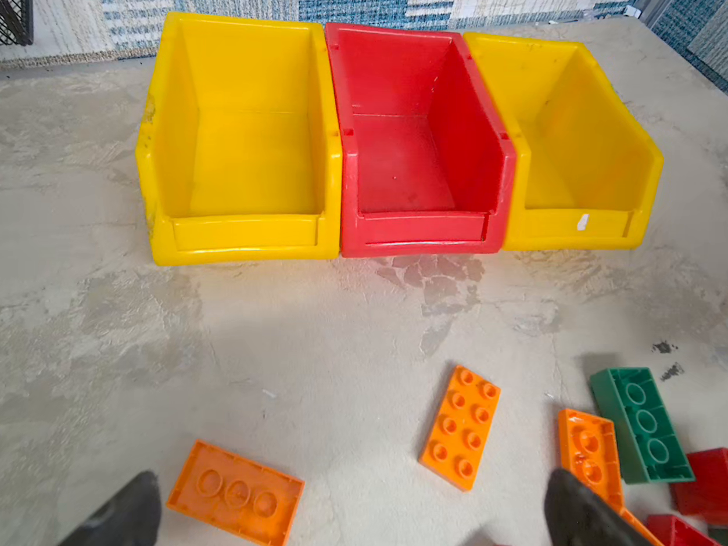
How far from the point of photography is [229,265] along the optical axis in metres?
0.281

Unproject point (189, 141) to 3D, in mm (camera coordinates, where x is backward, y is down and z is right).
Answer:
(-310, -100, -142)

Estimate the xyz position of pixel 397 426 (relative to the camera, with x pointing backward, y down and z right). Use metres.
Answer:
(-0.248, 0.090, 0.020)

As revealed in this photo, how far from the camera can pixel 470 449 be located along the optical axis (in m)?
0.239

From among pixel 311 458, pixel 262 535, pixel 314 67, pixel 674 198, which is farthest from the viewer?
pixel 674 198

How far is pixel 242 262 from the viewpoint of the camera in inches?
11.19

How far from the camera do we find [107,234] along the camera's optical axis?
0.910 feet

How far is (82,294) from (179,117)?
5.24 inches

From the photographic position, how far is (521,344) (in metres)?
0.291

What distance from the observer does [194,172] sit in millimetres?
314

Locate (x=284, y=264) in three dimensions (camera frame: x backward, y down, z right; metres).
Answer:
(-0.290, -0.006, -0.060)

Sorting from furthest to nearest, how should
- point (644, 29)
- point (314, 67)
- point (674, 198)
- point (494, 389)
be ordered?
point (644, 29) → point (674, 198) → point (314, 67) → point (494, 389)

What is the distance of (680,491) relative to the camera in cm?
25.5

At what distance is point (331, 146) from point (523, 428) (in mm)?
212

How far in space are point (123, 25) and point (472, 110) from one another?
351 mm

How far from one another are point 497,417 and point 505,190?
0.472 ft

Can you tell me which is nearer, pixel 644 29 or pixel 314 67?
pixel 314 67

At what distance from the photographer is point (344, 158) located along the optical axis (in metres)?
0.245

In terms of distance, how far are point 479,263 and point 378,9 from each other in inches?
13.38

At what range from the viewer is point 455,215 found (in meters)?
0.279

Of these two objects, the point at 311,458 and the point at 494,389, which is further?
the point at 494,389

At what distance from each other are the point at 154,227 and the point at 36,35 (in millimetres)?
285
